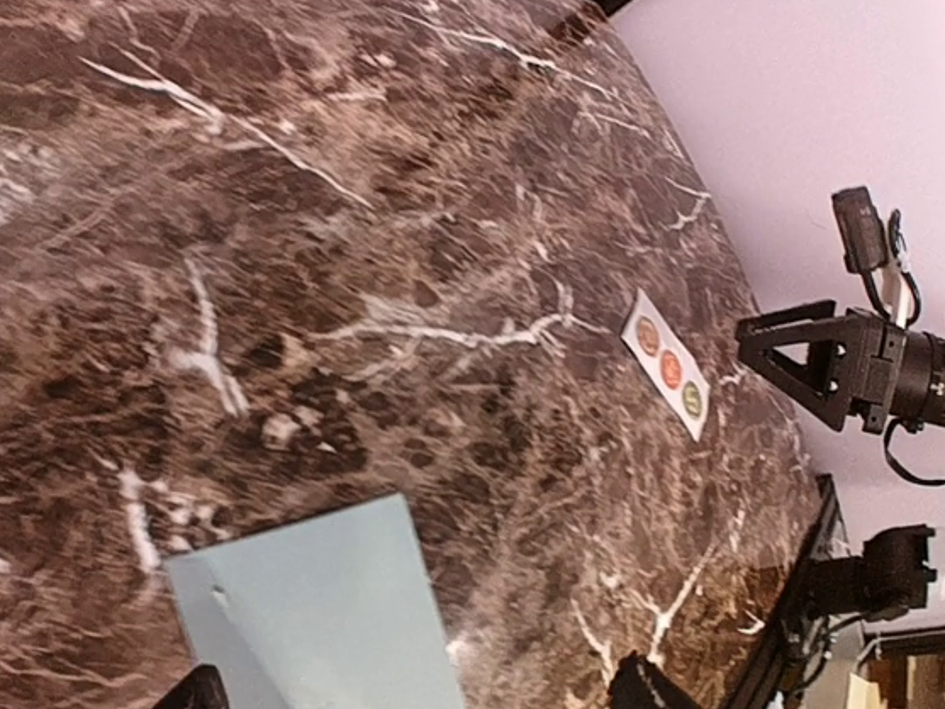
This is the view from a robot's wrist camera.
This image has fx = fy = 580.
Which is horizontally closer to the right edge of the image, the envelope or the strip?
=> the strip
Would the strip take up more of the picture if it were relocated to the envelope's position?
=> yes
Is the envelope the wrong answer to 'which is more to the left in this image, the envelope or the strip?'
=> no
